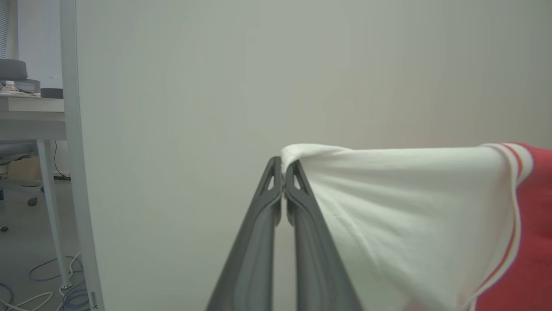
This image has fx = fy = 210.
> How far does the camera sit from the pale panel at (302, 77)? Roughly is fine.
27 centimeters, roughly.
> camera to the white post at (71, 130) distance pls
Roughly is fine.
Roughly 28 centimeters from the viewpoint.
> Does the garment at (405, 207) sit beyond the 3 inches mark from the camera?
yes
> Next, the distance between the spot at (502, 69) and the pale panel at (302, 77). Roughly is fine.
27 centimeters or so.
